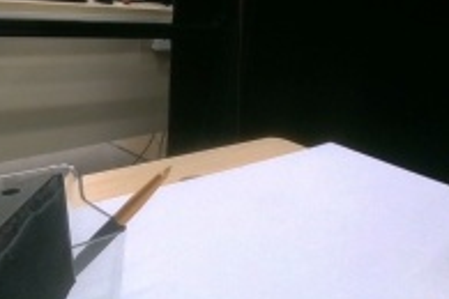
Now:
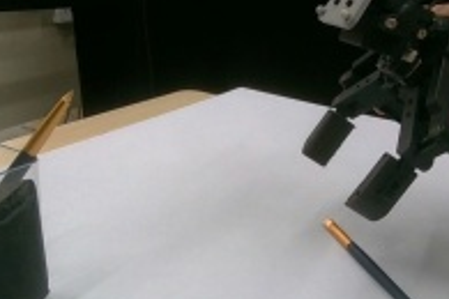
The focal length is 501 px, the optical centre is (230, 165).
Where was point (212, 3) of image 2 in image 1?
[309, 46]
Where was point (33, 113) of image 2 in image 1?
[121, 134]
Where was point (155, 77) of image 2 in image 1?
[242, 112]
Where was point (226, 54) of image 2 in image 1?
[316, 98]
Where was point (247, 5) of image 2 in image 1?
[344, 52]
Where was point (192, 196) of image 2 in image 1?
[271, 265]
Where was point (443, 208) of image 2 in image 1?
out of view
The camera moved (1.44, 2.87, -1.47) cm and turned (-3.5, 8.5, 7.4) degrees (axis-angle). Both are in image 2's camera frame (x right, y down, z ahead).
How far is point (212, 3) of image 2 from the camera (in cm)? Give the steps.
Match in image 1: (309, 46)
Lens distortion: small
With the camera's turn undone = (309, 46) rotated by (3.5, -8.5, -7.4) degrees = (217, 10)
Parallax in y = 10 − 3 = 7 px, too small to triangulate
Depth by eye ≈ 159.5 cm
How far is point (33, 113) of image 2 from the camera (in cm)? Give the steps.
Match in image 1: (121, 134)
Lens distortion: small
With the camera's turn undone = (121, 134) rotated by (3.5, -8.5, -7.4) degrees = (34, 121)
Parallax in y = 121 − 113 = 8 px, too small to triangulate
Depth by eye ≈ 189.3 cm
